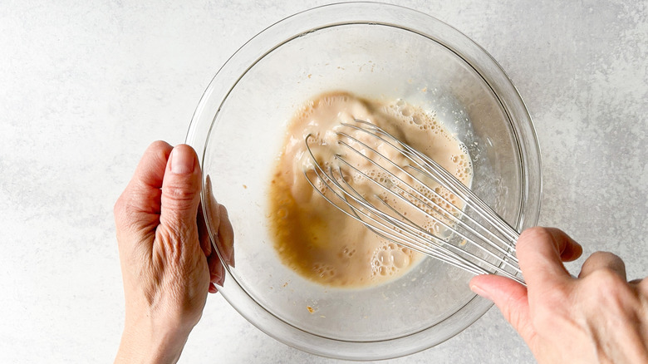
The distance from the camera to the bowl interior comes out to 0.40 m.
Measured across, the metal whisk at pixel (414, 196) comes to 0.06 m.
Width-wise, the bowl interior comes in at 0.23 m.
